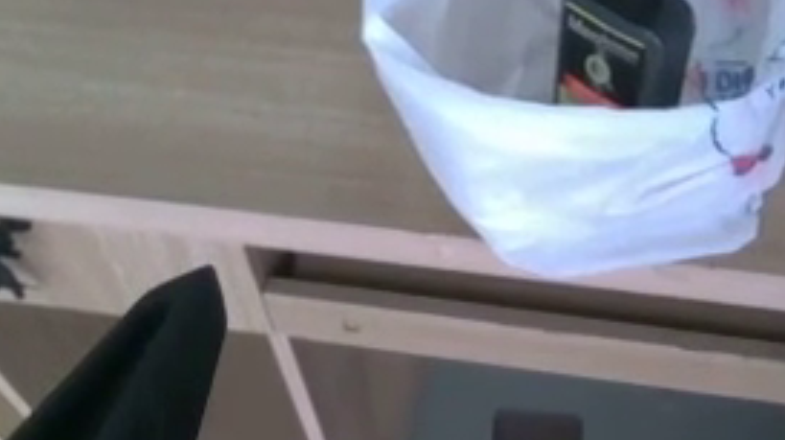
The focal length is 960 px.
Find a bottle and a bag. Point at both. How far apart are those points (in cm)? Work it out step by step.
Bottle: pixel (628, 24), depth ≈ 45.0 cm
Bag: pixel (596, 188), depth ≈ 42.3 cm
Offset across the image ≈ 8.4 cm
Depth offset = 45.0 − 42.3 = 2.7 cm
Straight-line distance = √(offset across the image² + depth offset²) = √(8.4² + 2.7²) = 8.8 cm
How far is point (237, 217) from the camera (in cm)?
51.0
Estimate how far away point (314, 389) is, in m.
0.77
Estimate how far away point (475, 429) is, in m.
1.23
